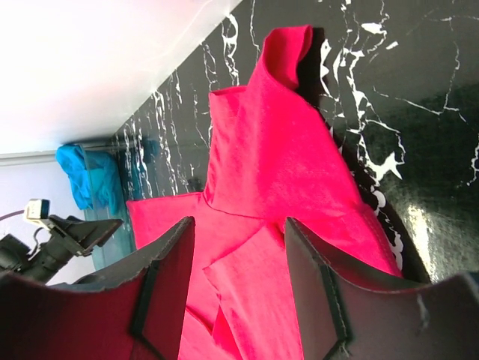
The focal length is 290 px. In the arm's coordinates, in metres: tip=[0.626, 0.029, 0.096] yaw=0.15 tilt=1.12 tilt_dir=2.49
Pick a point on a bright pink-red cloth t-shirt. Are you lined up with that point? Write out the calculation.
Bright pink-red cloth t-shirt: pixel (277, 166)
Going straight down, the gripper lands at: (331, 202)
Error right in the image ≈ -0.053 m
Error up in the image ≈ 0.018 m
Image right, in the arm's axes = (cos(yaw), sin(yaw)) = (cos(0.15), sin(0.15)) = (0.989, 0.149)
Image up, in the arm's axes = (-sin(yaw), cos(yaw)) = (-0.149, 0.989)
Move = error right × image right + error up × image up = -0.053 × (0.989, 0.149) + 0.018 × (-0.149, 0.989) = (-0.055, 0.010) m
Goal = tip + move = (0.626, 0.029) + (-0.055, 0.010) = (0.571, 0.039) m
Length of the move = √((-0.055)² + 0.010²) = 0.056 m
Lined up (within 0.02 m)? 0.056 ≥ 0.02, so no
